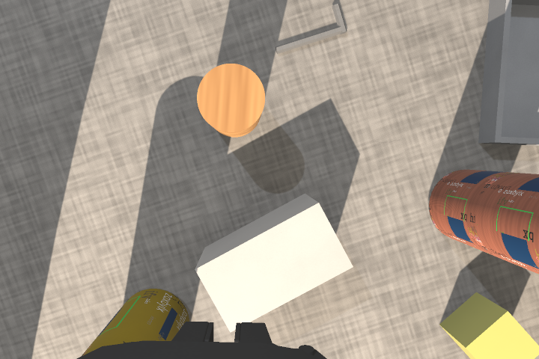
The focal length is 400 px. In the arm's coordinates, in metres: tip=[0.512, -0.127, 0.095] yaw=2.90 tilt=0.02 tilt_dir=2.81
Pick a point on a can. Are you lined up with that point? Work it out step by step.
Can: pixel (507, 217)
Spot straight below the gripper: (234, 263)
Gap right in the picture ≈ 0.144 m
Gap up in the picture ≈ 0.035 m
Picture right, in the arm's axes = (cos(yaw), sin(yaw)) = (cos(2.90), sin(2.90)) = (-0.971, 0.239)
Picture up, in the arm's axes = (-sin(yaw), cos(yaw)) = (-0.239, -0.971)
Move = gap right × picture right + gap up × picture up = 0.144 × (-0.971, 0.239) + 0.035 × (-0.239, -0.971) = (-0.148, 0.000) m
Goal = tip + move = (0.512, -0.127) + (-0.148, 0.000) = (0.364, -0.127) m
Length of the move = √((-0.148)² + 0.000²) = 0.148 m
Lined up (within 0.02 m)? 0.148 ≥ 0.02, so no
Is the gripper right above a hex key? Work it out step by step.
Hex key: pixel (319, 35)
Spot straight below the gripper: (234, 263)
Gap right in the picture ≈ 0.059 m
Gap up in the picture ≈ 0.154 m
Picture right, in the arm's axes = (cos(yaw), sin(yaw)) = (cos(2.90), sin(2.90)) = (-0.971, 0.239)
Picture up, in the arm's axes = (-sin(yaw), cos(yaw)) = (-0.239, -0.971)
Move = gap right × picture right + gap up × picture up = 0.059 × (-0.971, 0.239) + 0.154 × (-0.239, -0.971) = (-0.094, -0.135) m
Goal = tip + move = (0.512, -0.127) + (-0.094, -0.135) = (0.418, -0.262) m
Length of the move = √((-0.094)² + (-0.135)²) = 0.165 m
Lined up (within 0.02 m)? 0.165 ≥ 0.02, so no
